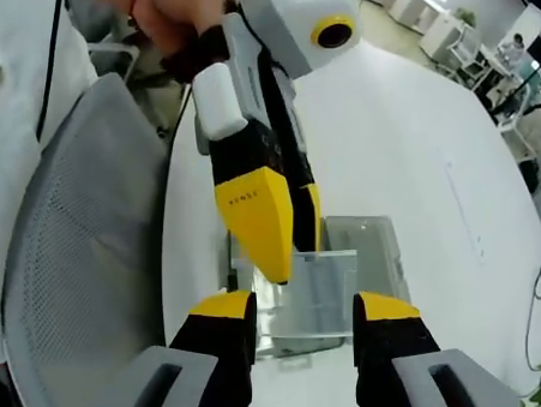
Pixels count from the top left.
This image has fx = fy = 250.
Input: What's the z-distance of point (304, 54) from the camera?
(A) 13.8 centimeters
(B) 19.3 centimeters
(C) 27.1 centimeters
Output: (A) 13.8 centimeters
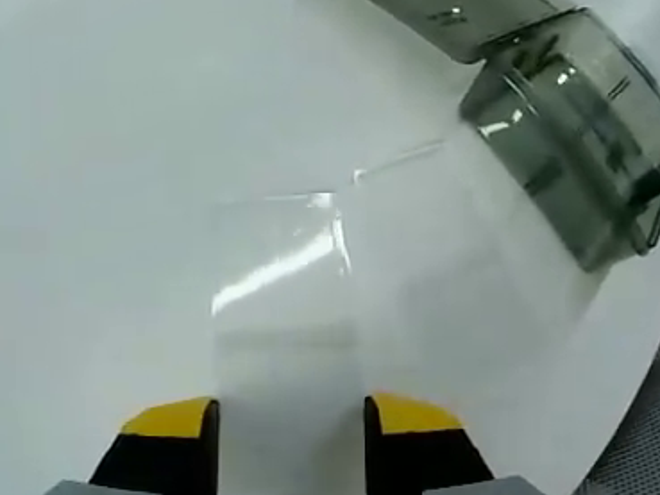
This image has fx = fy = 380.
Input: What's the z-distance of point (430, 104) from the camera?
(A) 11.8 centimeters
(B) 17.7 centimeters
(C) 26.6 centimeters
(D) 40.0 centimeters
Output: (B) 17.7 centimeters
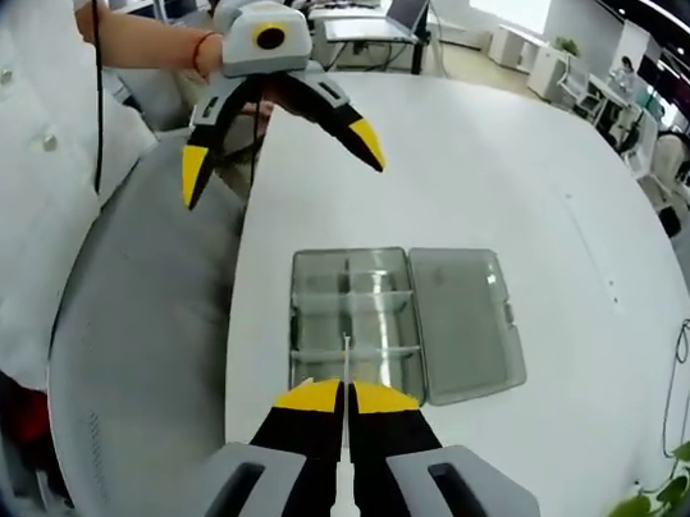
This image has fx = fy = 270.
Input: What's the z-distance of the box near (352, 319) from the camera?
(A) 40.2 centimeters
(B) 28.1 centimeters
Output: (B) 28.1 centimeters
